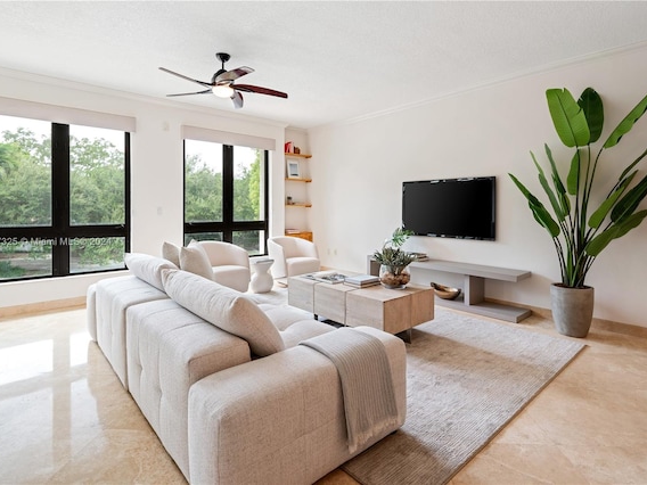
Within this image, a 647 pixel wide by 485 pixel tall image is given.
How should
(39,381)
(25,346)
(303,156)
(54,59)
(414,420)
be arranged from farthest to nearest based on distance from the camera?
(303,156)
(54,59)
(25,346)
(39,381)
(414,420)

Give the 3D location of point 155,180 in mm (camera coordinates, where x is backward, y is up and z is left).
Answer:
(-5066, 831, 2243)

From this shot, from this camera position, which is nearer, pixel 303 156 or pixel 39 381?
pixel 39 381

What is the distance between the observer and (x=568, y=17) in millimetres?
2881

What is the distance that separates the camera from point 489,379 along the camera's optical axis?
255 cm

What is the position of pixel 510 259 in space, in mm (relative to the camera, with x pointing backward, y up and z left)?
(-4289, -189, -2160)

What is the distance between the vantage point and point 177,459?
163 centimetres

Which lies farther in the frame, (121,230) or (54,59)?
(121,230)

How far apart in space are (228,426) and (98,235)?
4311mm

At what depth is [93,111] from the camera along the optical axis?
4.55 meters

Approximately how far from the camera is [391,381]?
178cm

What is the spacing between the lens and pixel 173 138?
5.21 metres

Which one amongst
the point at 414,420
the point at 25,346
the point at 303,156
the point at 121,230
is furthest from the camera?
the point at 303,156

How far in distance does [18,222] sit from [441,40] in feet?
15.6

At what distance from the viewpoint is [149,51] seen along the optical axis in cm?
353

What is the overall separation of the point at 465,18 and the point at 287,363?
289 centimetres

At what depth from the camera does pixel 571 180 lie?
3.37 metres

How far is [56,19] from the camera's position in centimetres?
299

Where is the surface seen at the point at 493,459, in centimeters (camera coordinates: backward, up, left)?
(-175, -102, -80)

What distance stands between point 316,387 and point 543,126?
3.85m

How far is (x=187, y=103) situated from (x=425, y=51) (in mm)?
3296

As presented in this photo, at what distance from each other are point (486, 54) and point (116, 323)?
3852mm
